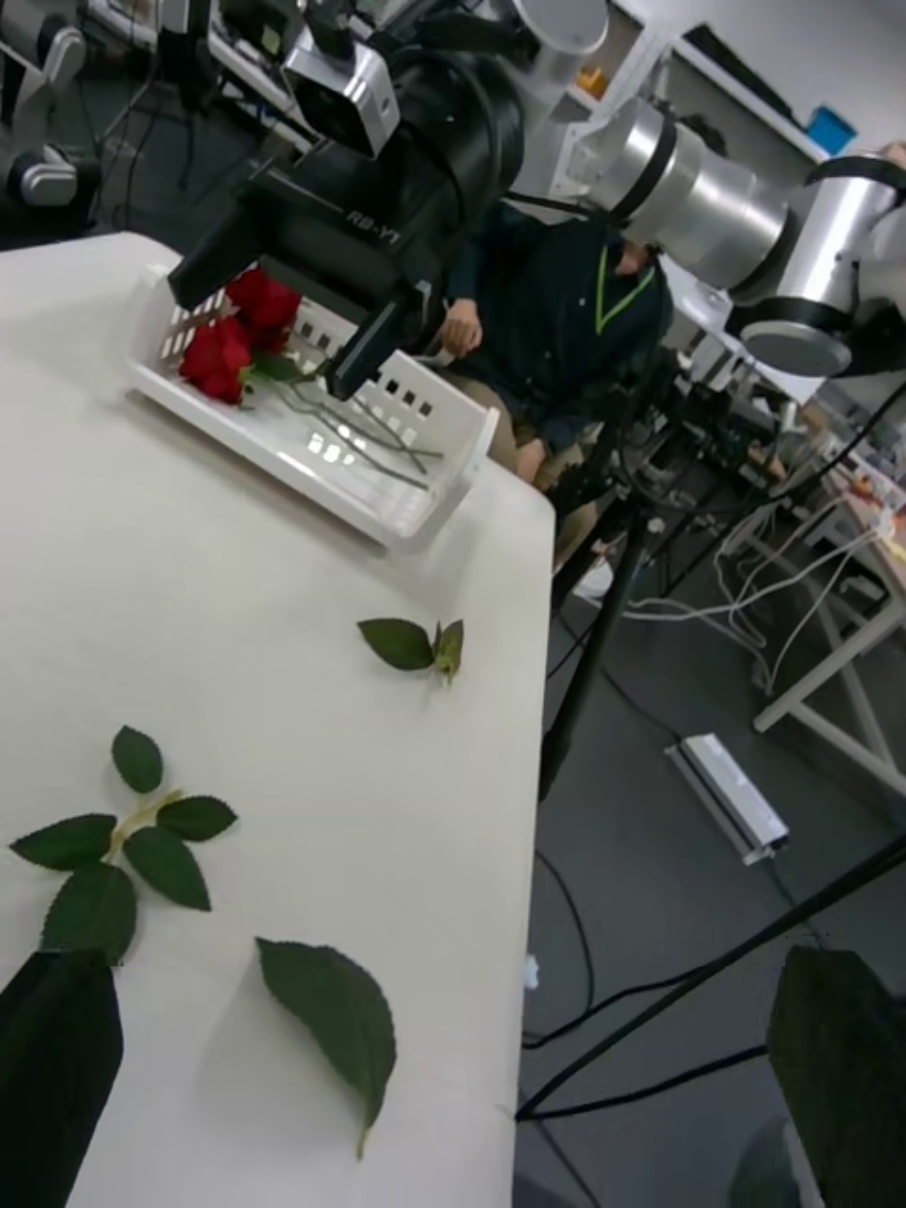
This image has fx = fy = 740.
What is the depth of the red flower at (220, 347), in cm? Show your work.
Real size ≈ 8.4 cm
Endpoints: (207, 393), (229, 317)
Size in the image = √((229 − 207)² + (393 − 317)²) = 79 px
Distance from the camera = focal length × real size ÷ size in the image = 740 × 8.4 ÷ 79 = 78.7 cm
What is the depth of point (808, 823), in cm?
246.3
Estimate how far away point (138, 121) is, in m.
3.770
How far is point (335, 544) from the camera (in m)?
0.743
